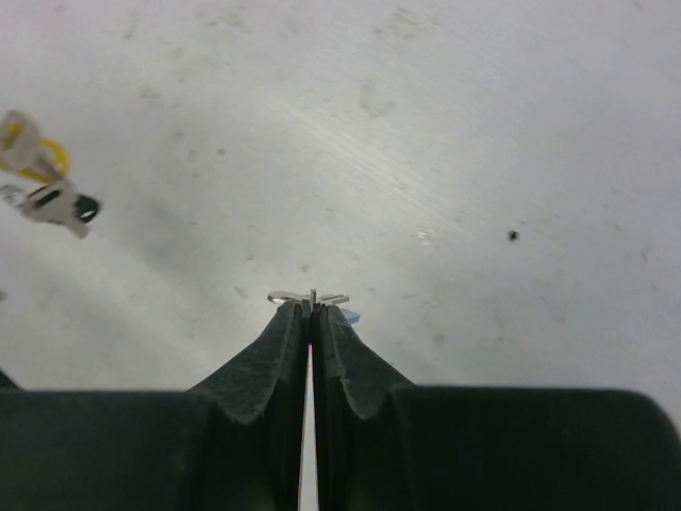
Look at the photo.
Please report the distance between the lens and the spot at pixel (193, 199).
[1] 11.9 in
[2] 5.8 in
[1]

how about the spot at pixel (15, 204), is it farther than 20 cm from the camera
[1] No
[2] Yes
[2]

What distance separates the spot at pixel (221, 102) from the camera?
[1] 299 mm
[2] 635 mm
[1]

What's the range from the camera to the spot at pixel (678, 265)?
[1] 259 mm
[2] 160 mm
[1]

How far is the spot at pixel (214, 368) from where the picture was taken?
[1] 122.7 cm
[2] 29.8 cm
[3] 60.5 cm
[2]

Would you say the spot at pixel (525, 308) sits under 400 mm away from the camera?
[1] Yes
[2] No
[1]

